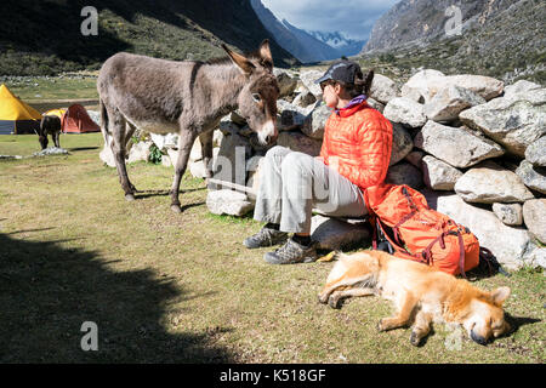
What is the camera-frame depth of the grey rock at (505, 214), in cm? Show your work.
Opposite edges: (492, 211), (522, 211)
Physical size across the view ≈ 36.6 cm
Apparent size = 522 − 492 = 30 px
Focal length ≈ 360 px
Distance = focal length × physical size / apparent size = 360 × 36.6 / 30 = 439.2 cm
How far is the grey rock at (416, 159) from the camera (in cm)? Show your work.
Opposite edges: (405, 157), (421, 168)
Physical size across the view ≈ 29.4 cm
Apparent size = √((421 − 405)² + (168 − 157)²) = 19 px
Distance = focal length × physical size / apparent size = 360 × 29.4 / 19 = 557.1 cm
